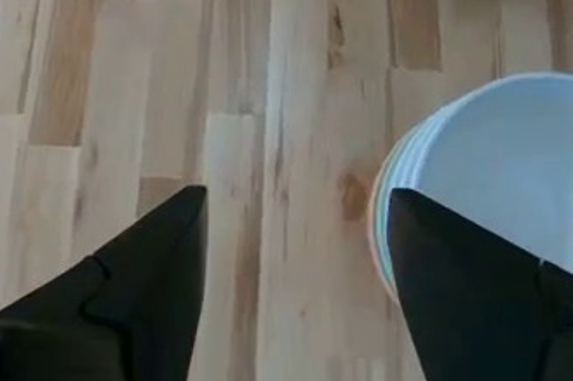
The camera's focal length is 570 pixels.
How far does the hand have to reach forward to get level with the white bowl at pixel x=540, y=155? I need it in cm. 21.2 centimeters
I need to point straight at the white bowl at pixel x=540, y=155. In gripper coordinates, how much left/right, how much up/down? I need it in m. right by 0.159 meters and down by 0.080 meters
